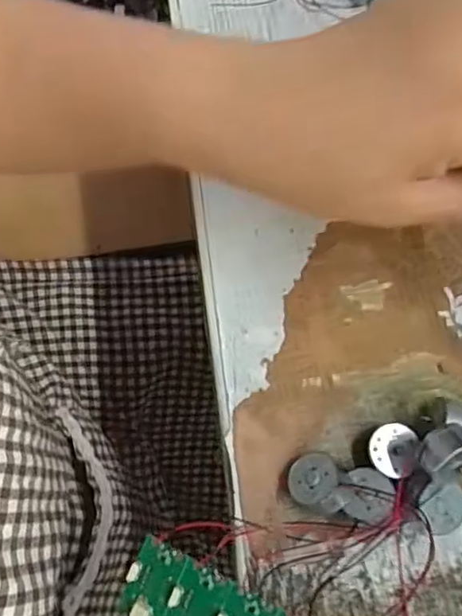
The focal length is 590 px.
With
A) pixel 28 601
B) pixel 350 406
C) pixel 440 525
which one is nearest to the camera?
pixel 28 601

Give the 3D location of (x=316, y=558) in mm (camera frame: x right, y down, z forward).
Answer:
(37, 109, 259)

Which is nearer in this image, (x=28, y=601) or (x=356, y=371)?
(x=28, y=601)

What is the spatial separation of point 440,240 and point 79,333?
286 millimetres

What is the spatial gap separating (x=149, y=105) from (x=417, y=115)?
90 millimetres

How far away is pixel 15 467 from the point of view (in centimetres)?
23.2

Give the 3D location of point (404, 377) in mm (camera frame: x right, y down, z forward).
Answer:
(81, 33, 283)

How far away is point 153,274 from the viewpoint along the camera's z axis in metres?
0.482

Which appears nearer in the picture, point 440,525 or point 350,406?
point 440,525

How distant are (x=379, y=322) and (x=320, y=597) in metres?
0.126

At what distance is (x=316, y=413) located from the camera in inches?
10.82

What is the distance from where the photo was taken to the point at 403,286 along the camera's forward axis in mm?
295

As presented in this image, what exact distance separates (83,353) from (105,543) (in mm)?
156

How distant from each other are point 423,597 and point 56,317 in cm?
32.7

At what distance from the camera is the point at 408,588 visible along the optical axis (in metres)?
0.258

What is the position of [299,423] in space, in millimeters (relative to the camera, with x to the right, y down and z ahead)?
(31, 53, 274)

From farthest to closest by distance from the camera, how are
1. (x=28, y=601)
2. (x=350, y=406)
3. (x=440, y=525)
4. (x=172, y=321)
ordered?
(x=172, y=321) → (x=350, y=406) → (x=440, y=525) → (x=28, y=601)

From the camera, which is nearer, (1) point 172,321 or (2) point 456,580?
(2) point 456,580

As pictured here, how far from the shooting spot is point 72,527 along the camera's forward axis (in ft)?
1.165

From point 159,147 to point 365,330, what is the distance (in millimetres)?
137

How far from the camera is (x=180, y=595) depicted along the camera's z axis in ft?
0.751

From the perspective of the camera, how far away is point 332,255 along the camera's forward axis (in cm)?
29.9

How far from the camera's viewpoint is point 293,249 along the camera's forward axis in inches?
11.69
